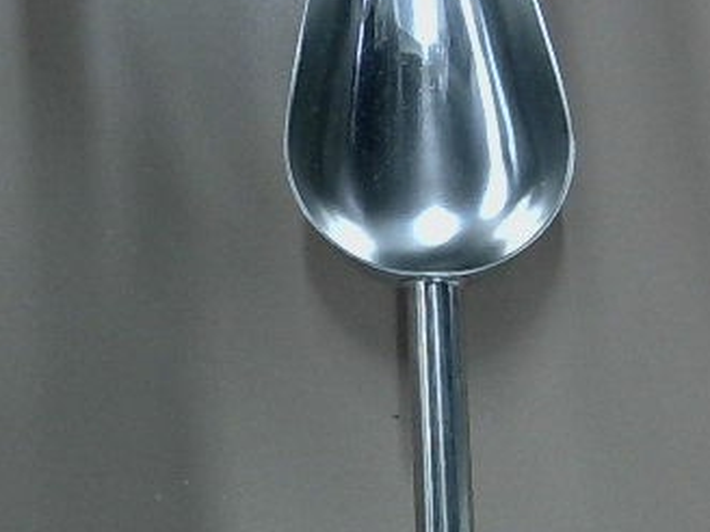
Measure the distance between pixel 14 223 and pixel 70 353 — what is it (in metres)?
0.053

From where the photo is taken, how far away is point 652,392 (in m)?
0.365

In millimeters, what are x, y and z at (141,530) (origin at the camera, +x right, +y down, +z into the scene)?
(-77, 96, 358)

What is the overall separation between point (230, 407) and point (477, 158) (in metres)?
0.126

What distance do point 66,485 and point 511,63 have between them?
0.720 ft

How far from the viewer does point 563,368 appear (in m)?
0.366

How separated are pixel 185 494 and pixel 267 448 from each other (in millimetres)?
34

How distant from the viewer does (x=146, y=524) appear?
0.358 m

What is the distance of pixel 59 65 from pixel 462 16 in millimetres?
152

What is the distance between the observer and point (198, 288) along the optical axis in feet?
1.213

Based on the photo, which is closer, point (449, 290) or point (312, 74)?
point (449, 290)

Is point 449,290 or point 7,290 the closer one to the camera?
point 449,290

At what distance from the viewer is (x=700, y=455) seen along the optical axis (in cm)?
36.2

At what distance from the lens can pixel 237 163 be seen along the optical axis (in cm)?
37.6

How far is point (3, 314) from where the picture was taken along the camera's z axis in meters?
0.368

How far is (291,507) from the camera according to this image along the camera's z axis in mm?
359

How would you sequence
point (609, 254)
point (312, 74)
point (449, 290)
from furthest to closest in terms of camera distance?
1. point (609, 254)
2. point (312, 74)
3. point (449, 290)

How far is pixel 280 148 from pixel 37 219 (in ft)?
0.309

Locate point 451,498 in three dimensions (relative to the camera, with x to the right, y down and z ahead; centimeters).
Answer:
(3.0, 7.3, 30.9)

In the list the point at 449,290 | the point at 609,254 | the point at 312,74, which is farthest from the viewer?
the point at 609,254

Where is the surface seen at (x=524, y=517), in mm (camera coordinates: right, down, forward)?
(61, 91, 359)

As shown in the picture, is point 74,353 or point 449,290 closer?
point 449,290

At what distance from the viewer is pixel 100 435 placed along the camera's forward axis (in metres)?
0.362
